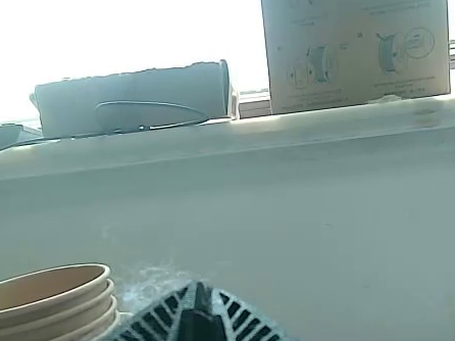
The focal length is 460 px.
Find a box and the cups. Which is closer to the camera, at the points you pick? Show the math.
Box: at (351, 32), depth ≈ 46.9 cm
Cups: at (30, 329), depth ≈ 18.6 cm
Compare the depths: 18.6 < 46.9
Closer: cups
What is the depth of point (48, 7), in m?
0.793
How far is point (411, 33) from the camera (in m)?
0.462
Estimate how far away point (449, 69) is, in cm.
46.4
